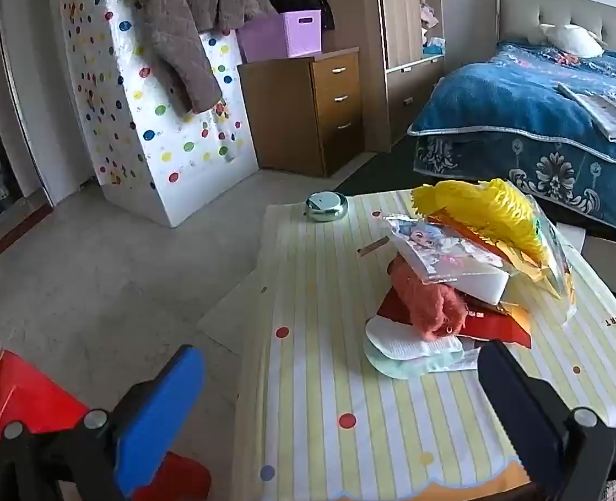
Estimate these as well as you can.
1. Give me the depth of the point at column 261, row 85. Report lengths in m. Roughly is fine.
1.47 m.
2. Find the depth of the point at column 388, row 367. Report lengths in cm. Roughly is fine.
29 cm.
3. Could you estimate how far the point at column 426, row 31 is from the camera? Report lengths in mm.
2042 mm.
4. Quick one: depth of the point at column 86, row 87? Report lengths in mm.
1267 mm.
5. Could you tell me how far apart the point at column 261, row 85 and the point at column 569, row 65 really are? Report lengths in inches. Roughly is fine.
68 in.
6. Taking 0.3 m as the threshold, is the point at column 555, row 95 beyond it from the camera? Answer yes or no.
Yes.
